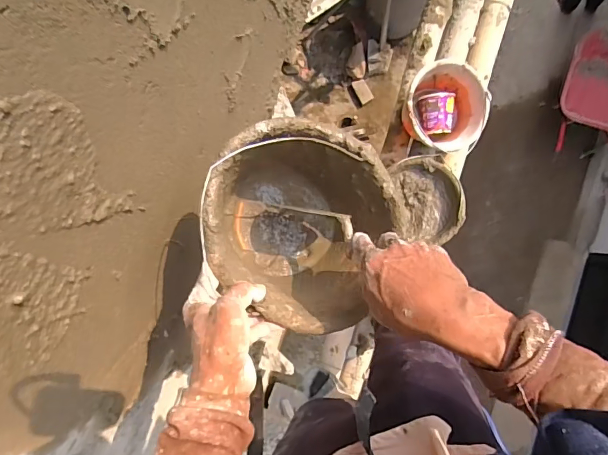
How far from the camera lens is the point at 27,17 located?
277 millimetres

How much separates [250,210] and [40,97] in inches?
14.29

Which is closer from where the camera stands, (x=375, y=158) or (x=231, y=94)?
(x=375, y=158)

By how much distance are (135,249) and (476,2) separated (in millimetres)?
1283

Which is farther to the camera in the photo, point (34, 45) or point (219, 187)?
point (219, 187)

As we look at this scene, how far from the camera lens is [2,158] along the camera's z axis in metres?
0.293

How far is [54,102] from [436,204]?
1.055 metres

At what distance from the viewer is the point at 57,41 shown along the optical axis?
1.011 feet

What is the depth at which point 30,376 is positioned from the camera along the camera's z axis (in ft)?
1.311

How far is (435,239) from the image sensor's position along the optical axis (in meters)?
1.197

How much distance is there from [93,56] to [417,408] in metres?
0.517

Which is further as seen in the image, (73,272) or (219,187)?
(219,187)

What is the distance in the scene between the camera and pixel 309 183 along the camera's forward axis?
646 mm

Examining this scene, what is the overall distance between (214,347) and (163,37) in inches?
12.20

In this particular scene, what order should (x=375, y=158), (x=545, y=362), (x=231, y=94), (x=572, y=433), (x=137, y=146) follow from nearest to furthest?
(x=572, y=433), (x=545, y=362), (x=137, y=146), (x=375, y=158), (x=231, y=94)

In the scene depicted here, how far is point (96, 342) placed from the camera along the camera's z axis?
1.659ft

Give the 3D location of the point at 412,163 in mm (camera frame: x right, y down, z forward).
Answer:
(297, -175, 1175)

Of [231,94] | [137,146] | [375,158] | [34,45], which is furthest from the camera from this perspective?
[231,94]

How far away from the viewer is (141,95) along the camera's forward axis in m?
0.435

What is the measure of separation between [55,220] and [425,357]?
530 millimetres

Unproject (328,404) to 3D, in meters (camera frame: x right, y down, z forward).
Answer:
(0.050, 0.362, 0.877)

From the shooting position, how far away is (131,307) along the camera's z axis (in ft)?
1.870

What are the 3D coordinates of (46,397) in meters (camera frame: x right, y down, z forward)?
(-0.263, 0.174, 0.440)
